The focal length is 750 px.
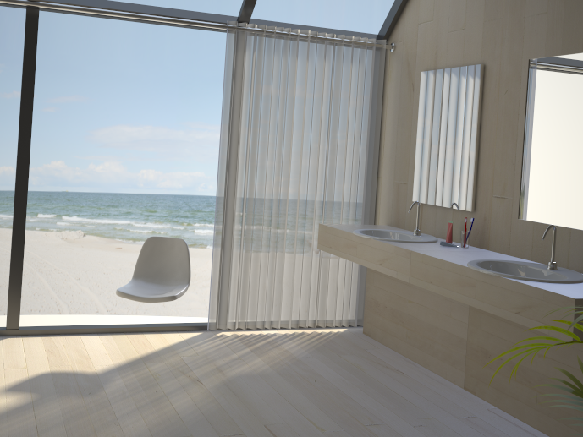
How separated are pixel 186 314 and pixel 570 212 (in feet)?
40.6

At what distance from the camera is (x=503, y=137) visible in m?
4.22

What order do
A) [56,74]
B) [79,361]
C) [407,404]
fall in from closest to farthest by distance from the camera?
[407,404]
[79,361]
[56,74]

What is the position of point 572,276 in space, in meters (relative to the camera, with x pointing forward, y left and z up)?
(3.48, -1.27, -0.26)

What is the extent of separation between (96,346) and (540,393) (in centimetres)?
254

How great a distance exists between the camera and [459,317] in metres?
4.36

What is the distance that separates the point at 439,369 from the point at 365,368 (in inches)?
17.1

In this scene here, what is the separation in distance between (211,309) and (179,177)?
1029 cm

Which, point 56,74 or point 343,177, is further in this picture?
point 56,74

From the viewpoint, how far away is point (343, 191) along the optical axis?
5.31 metres

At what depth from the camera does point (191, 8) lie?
1479 centimetres

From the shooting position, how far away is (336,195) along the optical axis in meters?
5.34

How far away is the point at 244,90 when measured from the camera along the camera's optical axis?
197 inches

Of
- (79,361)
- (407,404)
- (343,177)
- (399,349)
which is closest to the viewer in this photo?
(407,404)

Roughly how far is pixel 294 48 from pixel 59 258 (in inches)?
427

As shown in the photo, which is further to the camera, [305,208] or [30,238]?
[30,238]

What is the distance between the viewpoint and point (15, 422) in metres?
3.36

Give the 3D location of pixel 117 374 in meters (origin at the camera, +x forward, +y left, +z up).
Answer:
(4.11, 0.94, -0.84)

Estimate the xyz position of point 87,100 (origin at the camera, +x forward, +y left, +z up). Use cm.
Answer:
(1452, 403, 233)

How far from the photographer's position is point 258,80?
501 cm

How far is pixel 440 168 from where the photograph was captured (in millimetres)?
4750

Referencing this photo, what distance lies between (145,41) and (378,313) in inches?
430

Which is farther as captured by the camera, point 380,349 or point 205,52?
point 205,52
